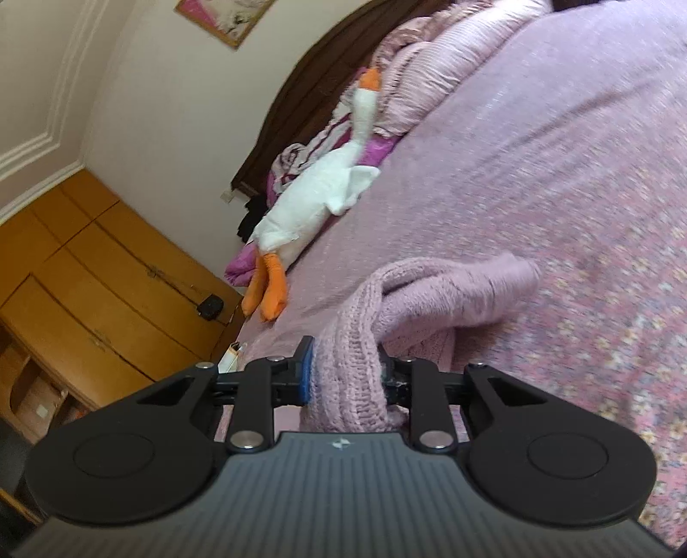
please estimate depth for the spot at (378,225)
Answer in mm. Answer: 645 mm
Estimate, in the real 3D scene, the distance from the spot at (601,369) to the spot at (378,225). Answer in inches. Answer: 21.2 in
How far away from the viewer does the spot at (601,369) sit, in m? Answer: 0.132 m
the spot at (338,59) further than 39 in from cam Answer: yes
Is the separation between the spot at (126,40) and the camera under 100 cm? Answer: no
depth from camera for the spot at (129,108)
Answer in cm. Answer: 194.8 cm
